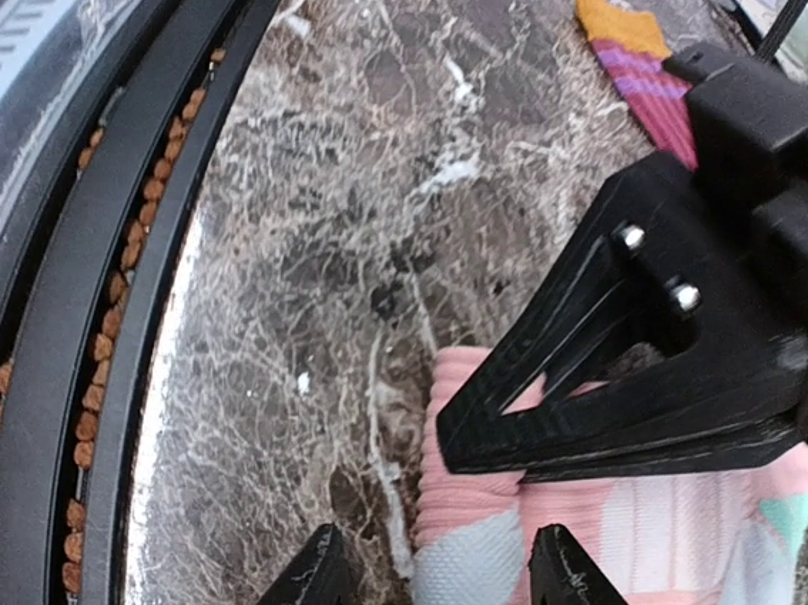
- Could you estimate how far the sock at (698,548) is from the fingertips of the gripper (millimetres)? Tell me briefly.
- It measures 95 mm.
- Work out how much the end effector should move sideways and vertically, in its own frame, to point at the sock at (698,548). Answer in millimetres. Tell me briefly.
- It's 83 mm right and 42 mm down.
